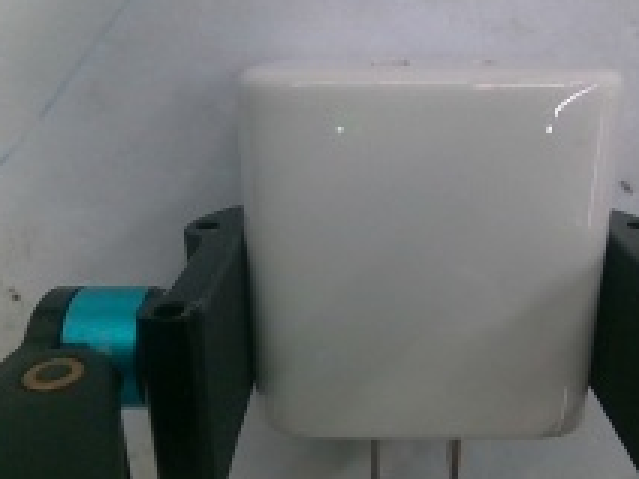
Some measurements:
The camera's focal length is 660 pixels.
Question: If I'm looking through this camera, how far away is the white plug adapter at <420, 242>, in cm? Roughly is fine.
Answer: ~7 centimeters

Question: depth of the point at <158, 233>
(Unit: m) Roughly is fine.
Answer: ~0.11 meters

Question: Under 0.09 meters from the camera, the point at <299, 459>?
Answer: no

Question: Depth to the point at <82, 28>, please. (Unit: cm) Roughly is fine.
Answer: ~10 centimeters

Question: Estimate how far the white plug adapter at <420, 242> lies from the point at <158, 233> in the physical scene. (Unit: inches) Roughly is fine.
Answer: ~2 inches

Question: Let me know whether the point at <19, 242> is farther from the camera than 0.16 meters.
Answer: no

